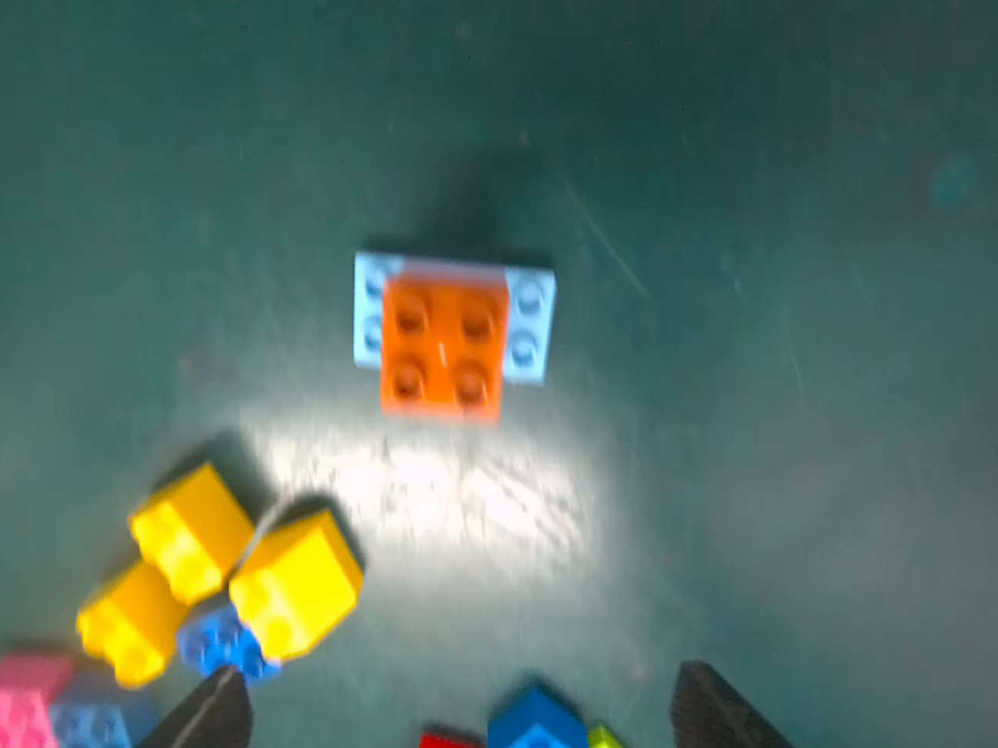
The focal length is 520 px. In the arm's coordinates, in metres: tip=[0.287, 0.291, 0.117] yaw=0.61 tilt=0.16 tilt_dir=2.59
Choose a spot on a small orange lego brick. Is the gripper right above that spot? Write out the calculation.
Small orange lego brick: at (445, 317)
Spot straight below the gripper: (464, 455)
Offset right in the image ~ -0.005 m
Offset up in the image ~ 0.056 m
Image right, in the arm's axes = (cos(yaw), sin(yaw)) = (cos(0.61), sin(0.61)) = (0.820, 0.573)
Image up, in the arm's axes = (-sin(yaw), cos(yaw)) = (-0.573, 0.820)
Move = offset right * image right + offset up * image up = -0.005 * (0.820, 0.573) + 0.056 * (-0.573, 0.820) = (-0.036, 0.043) m
Target = tip + move = (0.287, 0.291) + (-0.036, 0.043) = (0.251, 0.334) m
Length of the move = sqrt((-0.036)**2 + 0.043**2) = 0.056 m
Lined up (within 0.02 m)? 0.056 >= 0.02, so no
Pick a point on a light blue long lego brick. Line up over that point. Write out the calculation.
Light blue long lego brick: at (533, 284)
Spot straight below the gripper: (464, 455)
Offset right in the image ~ 0.022 m
Offset up in the image ~ 0.061 m
Image right, in the arm's axes = (cos(yaw), sin(yaw)) = (cos(0.61), sin(0.61)) = (0.820, 0.573)
Image up, in the arm's axes = (-sin(yaw), cos(yaw)) = (-0.573, 0.820)
Move = offset right * image right + offset up * image up = 0.022 * (0.820, 0.573) + 0.061 * (-0.573, 0.820) = (-0.017, 0.063) m
Target = tip + move = (0.287, 0.291) + (-0.017, 0.063) = (0.270, 0.354) m
Length of the move = sqrt((-0.017)**2 + 0.063**2) = 0.065 m
Lined up before moving (within 0.02 m)? 0.065 >= 0.02, so no
